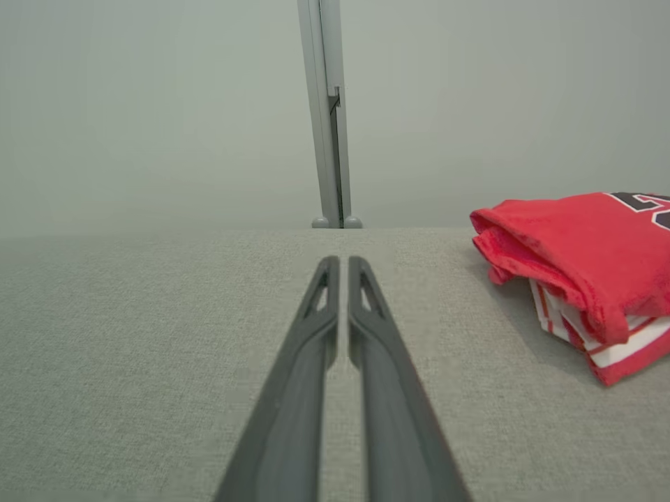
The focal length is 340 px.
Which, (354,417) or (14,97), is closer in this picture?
(354,417)

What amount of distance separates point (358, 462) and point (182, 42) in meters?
0.712

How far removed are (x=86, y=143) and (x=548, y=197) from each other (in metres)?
0.972

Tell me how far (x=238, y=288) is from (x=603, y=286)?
0.294 m

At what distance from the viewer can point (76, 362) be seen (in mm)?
266

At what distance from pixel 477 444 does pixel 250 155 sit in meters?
0.649

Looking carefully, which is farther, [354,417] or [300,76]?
[300,76]

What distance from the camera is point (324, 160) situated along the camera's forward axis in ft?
2.268

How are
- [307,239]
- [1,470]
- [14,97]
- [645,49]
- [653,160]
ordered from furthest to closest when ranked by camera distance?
[14,97]
[653,160]
[645,49]
[307,239]
[1,470]

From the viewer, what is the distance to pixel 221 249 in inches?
16.64

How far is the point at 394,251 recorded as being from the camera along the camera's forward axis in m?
0.379

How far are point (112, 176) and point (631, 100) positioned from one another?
1.040m

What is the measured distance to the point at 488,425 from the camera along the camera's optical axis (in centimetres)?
19.9

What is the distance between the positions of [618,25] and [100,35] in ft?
2.934

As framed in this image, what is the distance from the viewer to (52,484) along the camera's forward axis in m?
0.192

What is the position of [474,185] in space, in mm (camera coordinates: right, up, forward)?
(278, 131, 666)

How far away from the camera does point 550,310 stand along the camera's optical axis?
0.825 feet

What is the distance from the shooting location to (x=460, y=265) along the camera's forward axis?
0.344 meters

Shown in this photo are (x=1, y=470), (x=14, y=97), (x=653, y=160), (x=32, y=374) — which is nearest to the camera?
(x=1, y=470)

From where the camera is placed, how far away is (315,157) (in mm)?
688

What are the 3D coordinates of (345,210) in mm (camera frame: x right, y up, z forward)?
(24, 90, 740)

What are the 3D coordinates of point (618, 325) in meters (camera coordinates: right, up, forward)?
(0.165, -0.044, 0.189)

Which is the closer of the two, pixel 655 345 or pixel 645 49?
pixel 655 345
